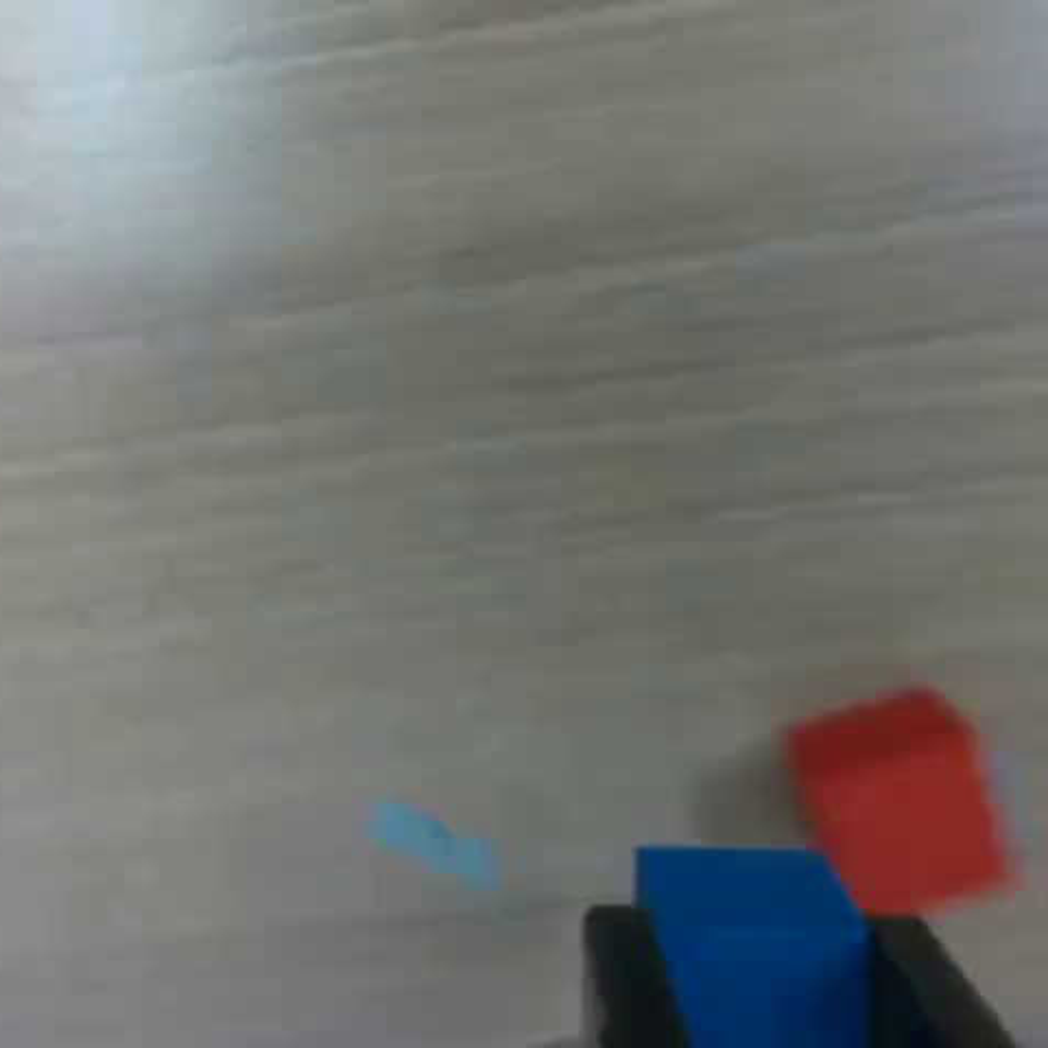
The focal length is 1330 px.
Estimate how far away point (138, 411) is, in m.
0.212
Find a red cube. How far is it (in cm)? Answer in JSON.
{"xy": [891, 769], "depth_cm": 19.9}
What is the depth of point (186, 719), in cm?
22.3
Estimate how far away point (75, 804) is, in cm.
22.7
